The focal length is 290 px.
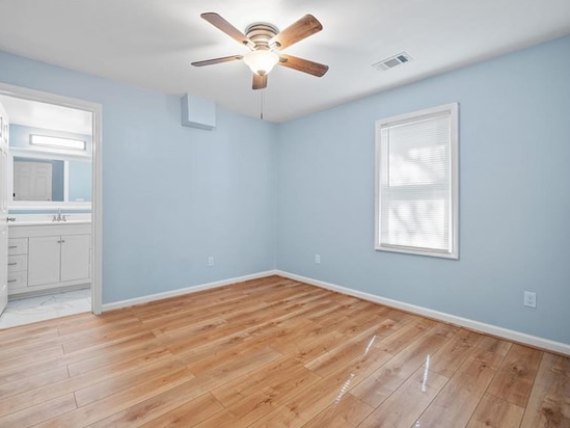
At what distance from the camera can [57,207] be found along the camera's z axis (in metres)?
4.30

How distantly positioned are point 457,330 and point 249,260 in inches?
112

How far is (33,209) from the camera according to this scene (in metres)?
4.11

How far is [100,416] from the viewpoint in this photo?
59.4 inches

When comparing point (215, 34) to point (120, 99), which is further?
point (120, 99)

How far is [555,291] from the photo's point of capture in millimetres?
2337

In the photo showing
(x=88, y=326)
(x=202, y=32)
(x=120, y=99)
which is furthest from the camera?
(x=120, y=99)

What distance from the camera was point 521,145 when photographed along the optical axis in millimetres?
2497

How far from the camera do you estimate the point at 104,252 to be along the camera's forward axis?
3057 mm

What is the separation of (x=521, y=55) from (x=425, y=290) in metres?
2.30

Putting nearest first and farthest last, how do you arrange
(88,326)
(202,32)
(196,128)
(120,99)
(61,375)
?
(61,375), (202,32), (88,326), (120,99), (196,128)

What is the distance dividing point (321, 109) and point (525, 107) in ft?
7.57

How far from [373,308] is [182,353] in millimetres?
2117

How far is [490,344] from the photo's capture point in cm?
243

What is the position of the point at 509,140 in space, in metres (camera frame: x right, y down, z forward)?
(1.96, -0.64, 2.56)

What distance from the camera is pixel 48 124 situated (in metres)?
4.09

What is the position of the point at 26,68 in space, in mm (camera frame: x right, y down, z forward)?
(-2414, -1360, 2619)

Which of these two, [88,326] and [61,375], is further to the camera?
[88,326]

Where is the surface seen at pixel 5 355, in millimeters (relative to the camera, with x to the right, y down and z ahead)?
(-2133, 1082, 2114)

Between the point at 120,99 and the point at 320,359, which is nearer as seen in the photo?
the point at 320,359

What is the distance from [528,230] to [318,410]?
2284 mm

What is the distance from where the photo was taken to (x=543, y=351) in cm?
231

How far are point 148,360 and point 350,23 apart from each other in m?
2.94
